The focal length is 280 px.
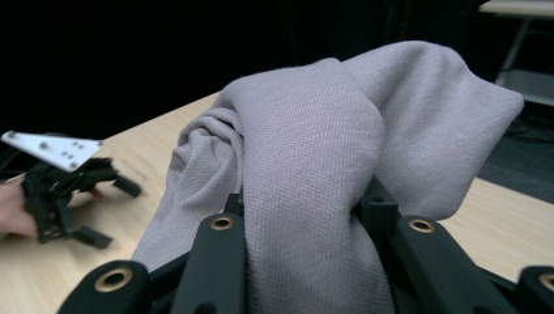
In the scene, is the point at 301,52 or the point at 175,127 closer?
the point at 175,127

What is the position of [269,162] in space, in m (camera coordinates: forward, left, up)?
(0.076, 0.002, -0.001)

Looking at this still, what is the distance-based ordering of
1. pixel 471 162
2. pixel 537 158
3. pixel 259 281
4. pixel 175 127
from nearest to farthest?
pixel 259 281
pixel 471 162
pixel 175 127
pixel 537 158

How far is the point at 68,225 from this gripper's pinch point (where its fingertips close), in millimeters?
353

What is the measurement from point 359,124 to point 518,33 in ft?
6.328

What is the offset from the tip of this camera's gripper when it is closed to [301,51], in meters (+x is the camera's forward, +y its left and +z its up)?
(1.484, -0.134, 0.607)

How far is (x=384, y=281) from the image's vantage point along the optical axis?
0.225ft

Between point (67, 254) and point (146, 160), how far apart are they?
20.3 cm

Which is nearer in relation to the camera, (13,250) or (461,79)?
(461,79)

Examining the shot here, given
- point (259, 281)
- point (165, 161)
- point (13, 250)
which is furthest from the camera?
point (165, 161)

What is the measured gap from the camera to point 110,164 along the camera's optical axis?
17.05 inches

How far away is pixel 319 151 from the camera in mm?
74

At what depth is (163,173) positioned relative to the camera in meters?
0.493

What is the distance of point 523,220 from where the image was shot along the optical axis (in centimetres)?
37.1

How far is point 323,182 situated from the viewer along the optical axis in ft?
0.232

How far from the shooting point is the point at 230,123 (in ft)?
0.379

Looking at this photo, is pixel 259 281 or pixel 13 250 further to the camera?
pixel 13 250

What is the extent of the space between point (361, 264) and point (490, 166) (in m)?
1.788

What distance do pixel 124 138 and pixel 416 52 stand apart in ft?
2.026

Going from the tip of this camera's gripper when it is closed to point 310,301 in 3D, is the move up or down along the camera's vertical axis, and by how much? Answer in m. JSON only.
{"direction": "down", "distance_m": 0.026}

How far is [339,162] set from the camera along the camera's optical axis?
73 millimetres

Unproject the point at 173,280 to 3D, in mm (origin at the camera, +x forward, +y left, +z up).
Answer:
(66, 24, -29)

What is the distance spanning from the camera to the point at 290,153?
0.076 m

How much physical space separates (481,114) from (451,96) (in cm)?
1.3

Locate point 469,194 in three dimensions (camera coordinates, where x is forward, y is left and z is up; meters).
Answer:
(0.415, -0.286, -0.053)

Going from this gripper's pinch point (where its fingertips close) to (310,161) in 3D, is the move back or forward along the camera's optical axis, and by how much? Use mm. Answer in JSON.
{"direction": "back", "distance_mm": 39}

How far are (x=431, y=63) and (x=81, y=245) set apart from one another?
44.6 cm
